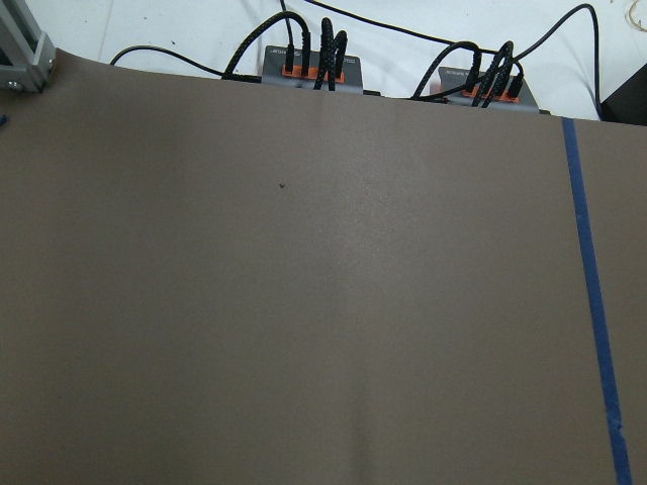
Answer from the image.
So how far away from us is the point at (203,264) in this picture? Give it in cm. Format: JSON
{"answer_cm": 28.7}
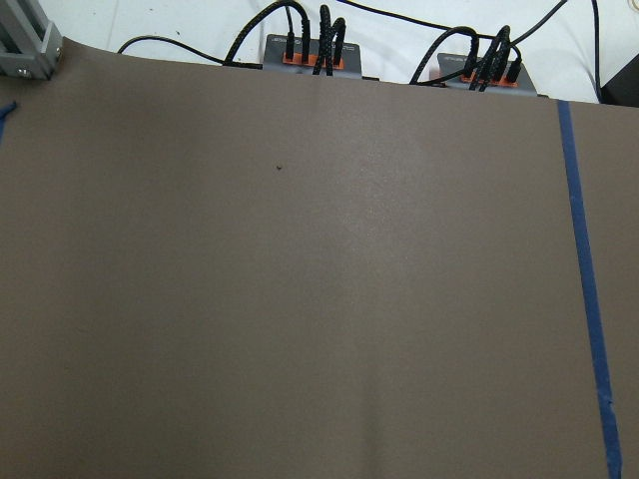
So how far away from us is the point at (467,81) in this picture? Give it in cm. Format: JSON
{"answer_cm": 45.1}
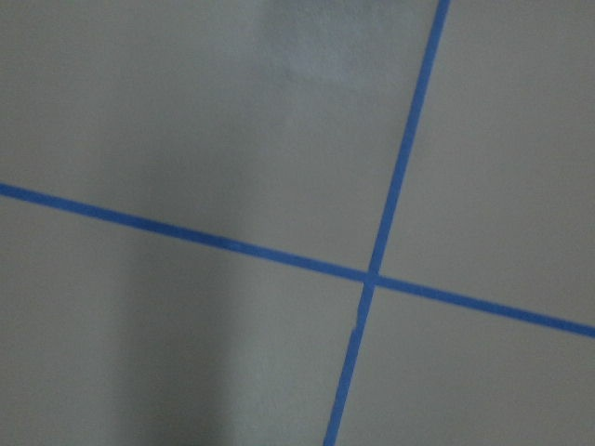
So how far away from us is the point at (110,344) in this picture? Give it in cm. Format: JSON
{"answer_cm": 35.7}
